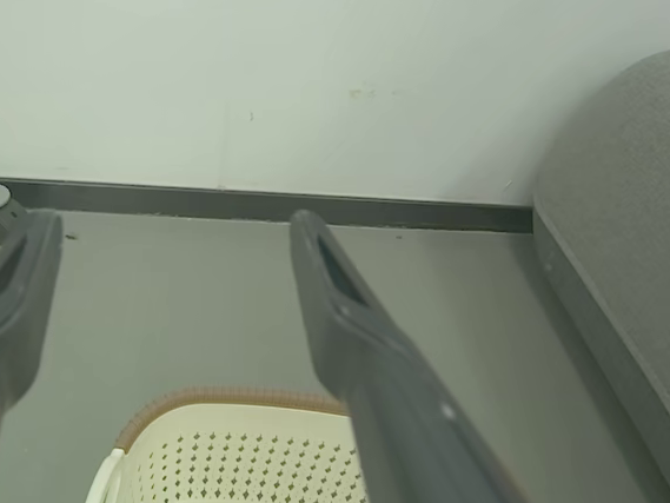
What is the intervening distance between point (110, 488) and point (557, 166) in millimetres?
634

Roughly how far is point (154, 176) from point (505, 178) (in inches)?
19.07

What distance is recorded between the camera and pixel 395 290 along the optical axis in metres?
0.812

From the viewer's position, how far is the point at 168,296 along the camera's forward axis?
0.708 m

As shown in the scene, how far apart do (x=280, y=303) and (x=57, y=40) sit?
16.65 inches

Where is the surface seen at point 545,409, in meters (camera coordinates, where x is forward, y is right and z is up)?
(0.735, 0.227, -0.175)

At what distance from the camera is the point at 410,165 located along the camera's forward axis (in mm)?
830

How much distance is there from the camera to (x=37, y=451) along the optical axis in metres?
0.531

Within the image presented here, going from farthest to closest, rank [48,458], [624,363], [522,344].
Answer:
[522,344] > [624,363] > [48,458]

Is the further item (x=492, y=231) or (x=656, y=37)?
(x=492, y=231)

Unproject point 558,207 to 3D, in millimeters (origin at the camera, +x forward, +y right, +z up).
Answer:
(771, 257, 54)

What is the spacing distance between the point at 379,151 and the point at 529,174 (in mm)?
216

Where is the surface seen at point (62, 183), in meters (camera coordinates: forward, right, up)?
(0.734, -0.371, 0.093)

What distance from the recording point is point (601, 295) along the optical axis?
702mm

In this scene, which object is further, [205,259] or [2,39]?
[205,259]

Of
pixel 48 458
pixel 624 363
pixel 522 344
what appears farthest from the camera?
pixel 522 344

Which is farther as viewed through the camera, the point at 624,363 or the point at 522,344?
the point at 522,344

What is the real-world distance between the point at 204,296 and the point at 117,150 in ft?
0.744

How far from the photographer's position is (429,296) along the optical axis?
32.20 inches

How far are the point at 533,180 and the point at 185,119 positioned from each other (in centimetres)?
49.1

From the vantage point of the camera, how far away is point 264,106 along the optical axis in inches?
28.16

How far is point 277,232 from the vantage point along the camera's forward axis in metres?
0.834

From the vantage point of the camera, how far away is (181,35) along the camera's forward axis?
0.622 metres
